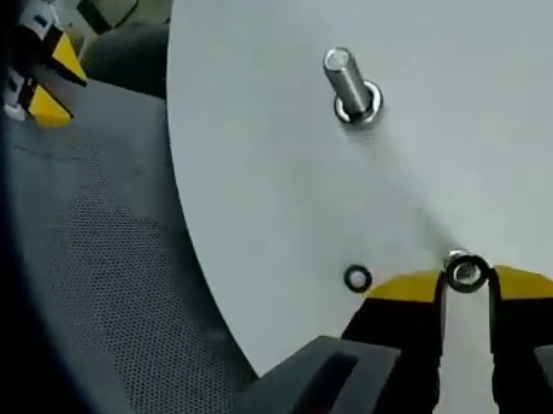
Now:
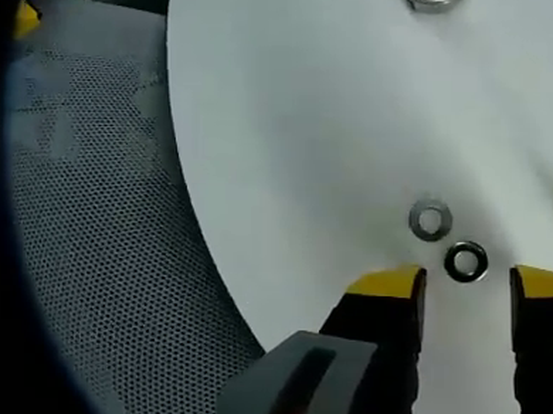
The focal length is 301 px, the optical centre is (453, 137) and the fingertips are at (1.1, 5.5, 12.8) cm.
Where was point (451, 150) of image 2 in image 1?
[371, 233]
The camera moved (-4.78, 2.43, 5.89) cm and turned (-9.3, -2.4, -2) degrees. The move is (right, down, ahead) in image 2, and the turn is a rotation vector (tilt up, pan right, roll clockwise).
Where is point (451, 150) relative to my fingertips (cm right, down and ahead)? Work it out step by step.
In image 1: (371, 233)
Lens distortion: too large to triangulate
Depth by eye ≈ 13.9 cm
Right of the camera = (x - centre x) × depth / focal length = (451 - 453) × 13.9 / 301 = -0.1 cm
Down from the camera = (y - centre y) × depth / focal length = (150 - 137) × 13.9 / 301 = 0.6 cm
From the fingertips = (right, down, depth) - fingertips = (-0.1, 0.6, 13.9) - (1.1, 5.5, 12.8) = (-1.2, -4.9, 1.1) cm
Between the fingers? no
